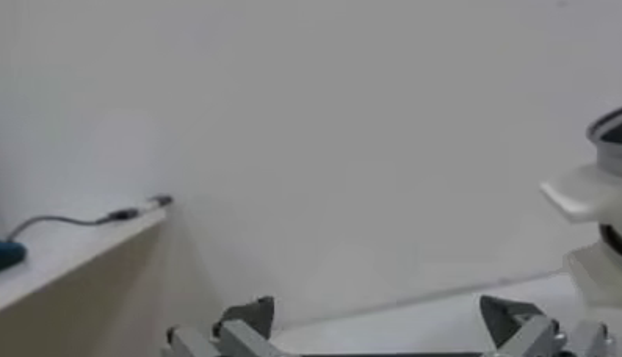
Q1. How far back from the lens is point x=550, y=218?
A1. It's 62.1 cm away.

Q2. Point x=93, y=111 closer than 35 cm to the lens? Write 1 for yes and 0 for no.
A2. 0

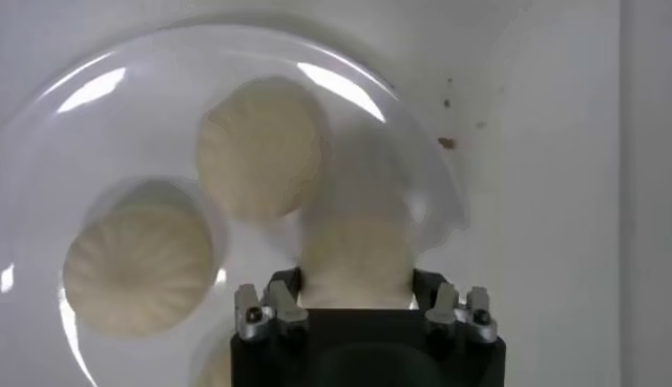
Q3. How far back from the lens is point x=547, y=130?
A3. It's 28.4 cm away.

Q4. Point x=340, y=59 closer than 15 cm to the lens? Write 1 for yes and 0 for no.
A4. 0

